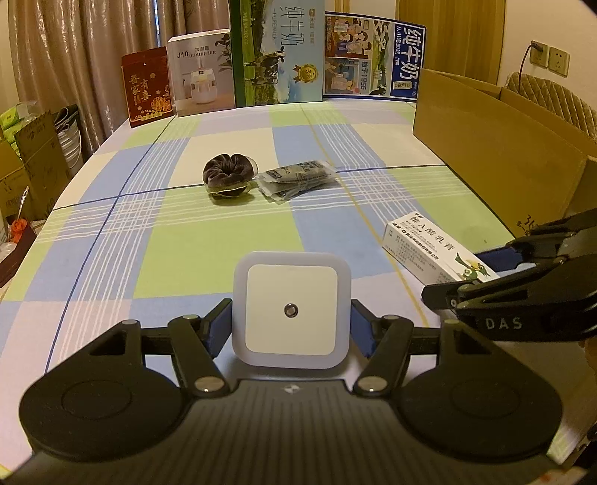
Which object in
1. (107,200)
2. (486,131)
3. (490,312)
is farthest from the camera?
(107,200)

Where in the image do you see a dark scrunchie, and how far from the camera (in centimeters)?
(228, 175), 28.3 centimeters

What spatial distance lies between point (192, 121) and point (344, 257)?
1.496 feet

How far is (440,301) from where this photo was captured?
0.168m

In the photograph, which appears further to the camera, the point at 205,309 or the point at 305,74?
the point at 305,74

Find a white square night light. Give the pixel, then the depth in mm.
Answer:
(291, 310), 139 mm

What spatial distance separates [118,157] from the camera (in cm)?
40.6

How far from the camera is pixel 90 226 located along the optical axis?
26.9 centimetres

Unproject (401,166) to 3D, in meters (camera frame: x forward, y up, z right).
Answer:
(0.359, 0.097, 0.153)

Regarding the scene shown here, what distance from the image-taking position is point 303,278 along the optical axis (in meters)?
0.143

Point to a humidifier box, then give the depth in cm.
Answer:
(202,75), 49.5 cm

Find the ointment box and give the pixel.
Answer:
(422, 243)

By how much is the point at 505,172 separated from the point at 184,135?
0.501m

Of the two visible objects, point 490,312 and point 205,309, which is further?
point 205,309

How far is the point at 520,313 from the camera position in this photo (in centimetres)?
8.9

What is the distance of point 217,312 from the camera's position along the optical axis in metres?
0.122

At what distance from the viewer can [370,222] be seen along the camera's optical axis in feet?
0.874

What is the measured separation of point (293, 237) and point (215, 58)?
0.462m

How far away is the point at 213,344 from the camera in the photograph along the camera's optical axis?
0.344 ft

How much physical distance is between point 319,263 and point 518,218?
0.255m

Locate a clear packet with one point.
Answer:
(297,177)

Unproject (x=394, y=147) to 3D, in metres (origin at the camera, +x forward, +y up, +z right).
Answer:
(0.407, 0.141, 0.163)

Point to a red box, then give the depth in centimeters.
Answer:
(147, 88), 48.3 centimeters
